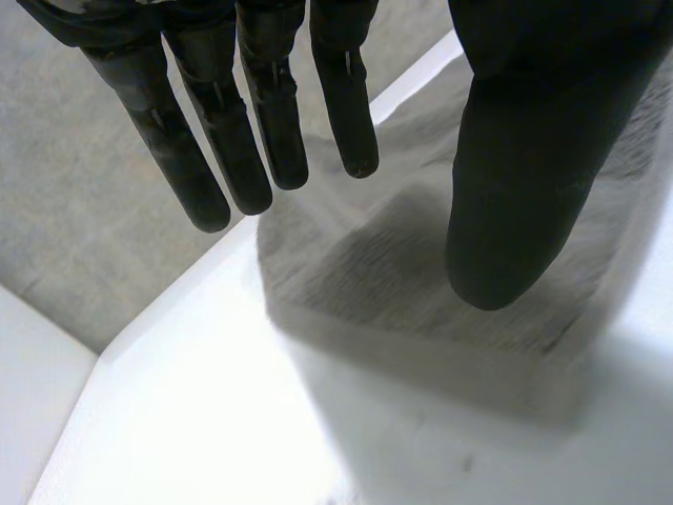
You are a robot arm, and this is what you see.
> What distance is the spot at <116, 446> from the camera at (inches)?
13.0
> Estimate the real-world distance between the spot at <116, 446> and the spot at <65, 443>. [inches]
5.7
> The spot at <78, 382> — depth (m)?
0.545
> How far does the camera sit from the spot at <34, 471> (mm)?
399
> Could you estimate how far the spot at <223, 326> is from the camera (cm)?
35.6
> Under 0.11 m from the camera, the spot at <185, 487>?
Nope.
